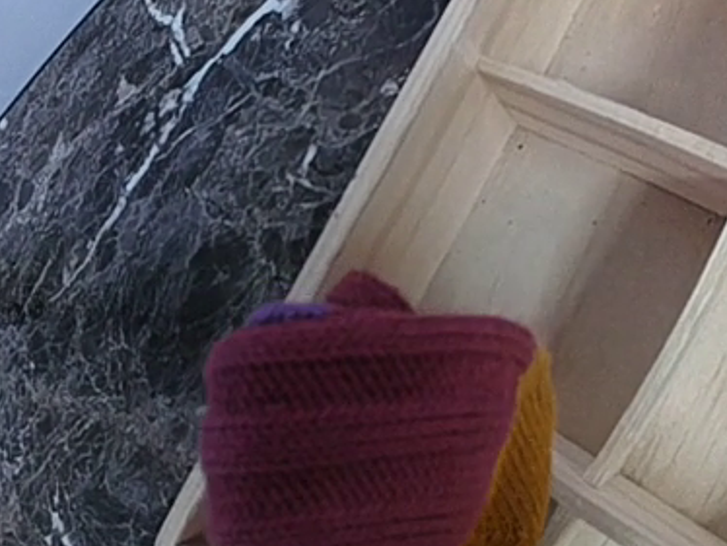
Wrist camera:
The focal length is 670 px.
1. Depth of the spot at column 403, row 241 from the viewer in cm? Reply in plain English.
About 17.3 cm from the camera.
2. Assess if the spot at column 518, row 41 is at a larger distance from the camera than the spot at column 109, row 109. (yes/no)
no
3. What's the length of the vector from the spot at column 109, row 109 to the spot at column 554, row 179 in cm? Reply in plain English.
roughly 21.3 cm
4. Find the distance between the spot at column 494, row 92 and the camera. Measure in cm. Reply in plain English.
16.9 cm, roughly.
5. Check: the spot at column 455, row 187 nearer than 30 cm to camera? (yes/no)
yes
